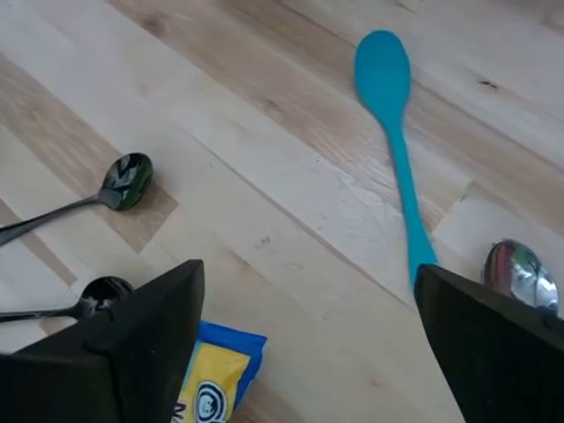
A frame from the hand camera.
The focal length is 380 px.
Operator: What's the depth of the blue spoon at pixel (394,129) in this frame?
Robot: About 250 millimetres
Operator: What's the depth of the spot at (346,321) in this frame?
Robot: About 239 millimetres
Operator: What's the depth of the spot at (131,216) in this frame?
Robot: About 277 millimetres
